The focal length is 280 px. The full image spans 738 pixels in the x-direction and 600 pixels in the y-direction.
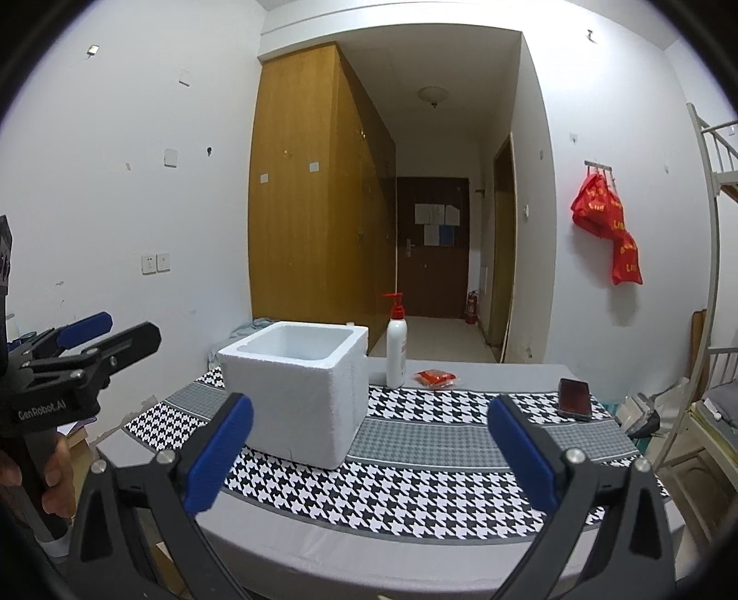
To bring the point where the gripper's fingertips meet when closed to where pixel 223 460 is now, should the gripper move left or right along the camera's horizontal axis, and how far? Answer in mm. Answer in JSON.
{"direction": "left", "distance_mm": 51}

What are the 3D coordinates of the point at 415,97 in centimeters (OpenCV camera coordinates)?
(45.7, -215.3, 218.0)

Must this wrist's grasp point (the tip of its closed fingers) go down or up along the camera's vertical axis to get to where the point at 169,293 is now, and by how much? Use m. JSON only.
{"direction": "up", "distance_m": 0.139}

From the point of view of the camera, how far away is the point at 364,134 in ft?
6.882

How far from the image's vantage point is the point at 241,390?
34.7 centimetres

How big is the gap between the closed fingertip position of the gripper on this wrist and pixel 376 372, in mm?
552

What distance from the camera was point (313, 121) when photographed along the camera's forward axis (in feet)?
4.748

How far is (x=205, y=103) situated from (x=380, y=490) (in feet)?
6.167

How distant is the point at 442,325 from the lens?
3.720 metres

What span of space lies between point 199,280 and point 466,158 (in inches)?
148.03

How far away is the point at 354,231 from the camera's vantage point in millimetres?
2102

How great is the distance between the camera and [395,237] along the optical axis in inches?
156.62

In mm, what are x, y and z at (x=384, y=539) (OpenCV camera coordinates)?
(17, 246, 237)

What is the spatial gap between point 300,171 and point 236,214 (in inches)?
19.16

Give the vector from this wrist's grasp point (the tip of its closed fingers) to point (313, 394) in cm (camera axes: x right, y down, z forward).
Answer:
(-6.7, 5.8, 19.1)

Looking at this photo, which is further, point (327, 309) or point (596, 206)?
point (327, 309)

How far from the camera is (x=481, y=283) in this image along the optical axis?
358.8 centimetres

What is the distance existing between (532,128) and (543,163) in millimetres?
304

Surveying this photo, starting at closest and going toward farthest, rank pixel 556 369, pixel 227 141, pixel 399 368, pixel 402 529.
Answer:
pixel 402 529 < pixel 399 368 < pixel 556 369 < pixel 227 141

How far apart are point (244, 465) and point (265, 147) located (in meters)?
1.872

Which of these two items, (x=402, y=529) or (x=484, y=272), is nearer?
(x=402, y=529)

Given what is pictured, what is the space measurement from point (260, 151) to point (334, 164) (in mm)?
537

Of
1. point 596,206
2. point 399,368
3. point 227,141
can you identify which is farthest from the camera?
point 227,141

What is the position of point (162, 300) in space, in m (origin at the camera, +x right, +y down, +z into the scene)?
(-0.994, -0.067, 1.090)

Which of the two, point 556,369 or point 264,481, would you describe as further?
point 556,369

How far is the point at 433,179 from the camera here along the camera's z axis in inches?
144.25

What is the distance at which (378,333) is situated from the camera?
3154 mm
